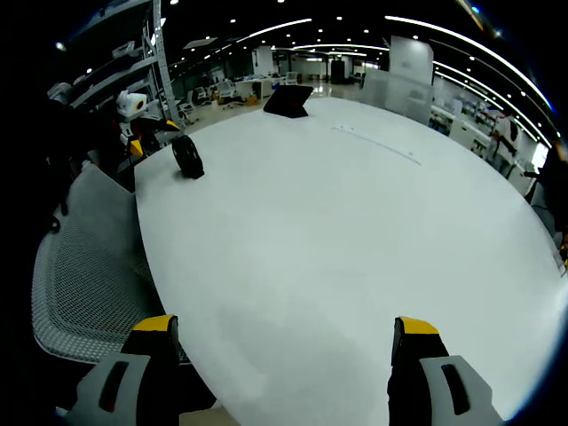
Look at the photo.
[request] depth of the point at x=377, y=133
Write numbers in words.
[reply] fifty centimetres
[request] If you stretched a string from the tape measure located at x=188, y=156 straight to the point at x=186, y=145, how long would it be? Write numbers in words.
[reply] three centimetres
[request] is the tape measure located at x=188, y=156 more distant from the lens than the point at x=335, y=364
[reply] yes
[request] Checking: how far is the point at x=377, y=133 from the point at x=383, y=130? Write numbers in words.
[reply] seven centimetres
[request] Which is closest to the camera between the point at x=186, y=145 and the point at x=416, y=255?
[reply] the point at x=416, y=255
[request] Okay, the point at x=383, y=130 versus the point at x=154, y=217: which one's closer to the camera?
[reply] the point at x=154, y=217
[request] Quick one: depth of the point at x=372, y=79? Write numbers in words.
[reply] eighty-three centimetres
